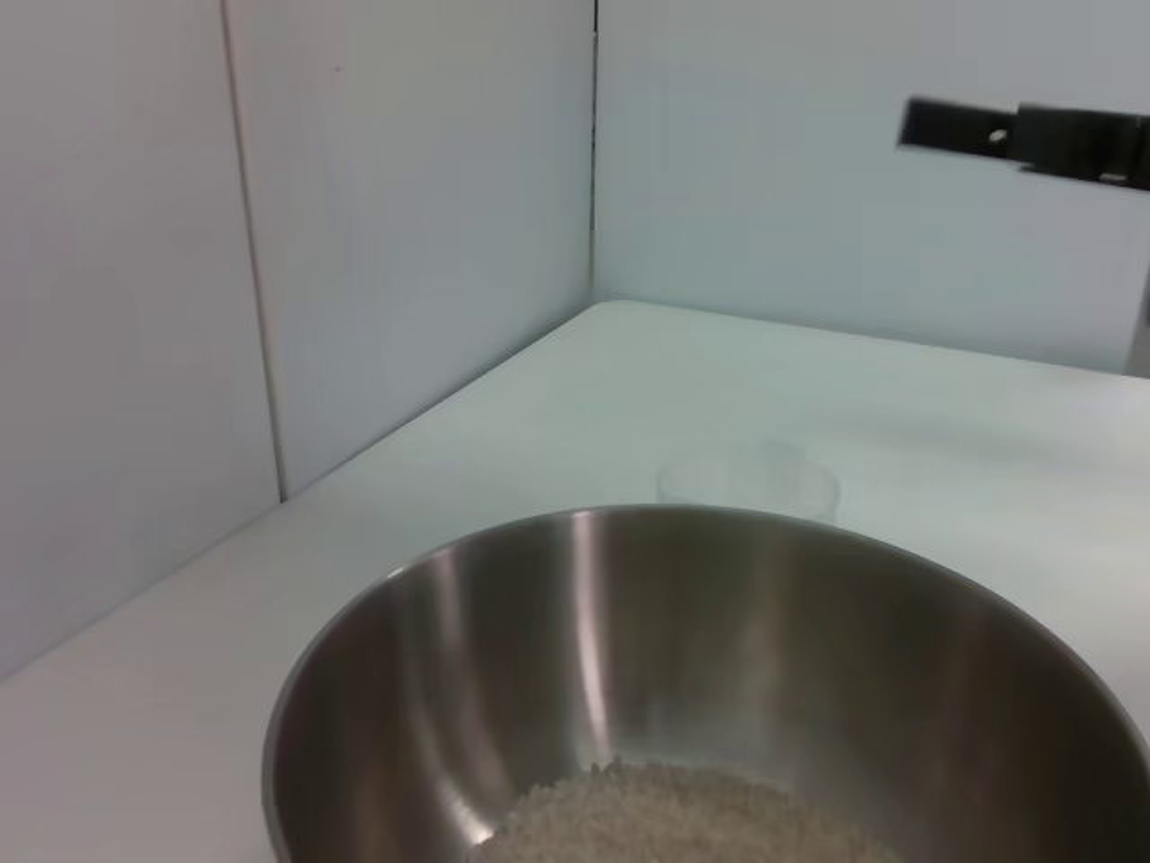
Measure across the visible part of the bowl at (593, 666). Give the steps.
Physical size ≈ 21.9 cm
Opposite edges: (284, 684), (1104, 684)
Size in the image = 1104 - 284 = 820 px
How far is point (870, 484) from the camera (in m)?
0.591
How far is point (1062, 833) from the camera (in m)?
0.298
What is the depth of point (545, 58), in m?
0.742
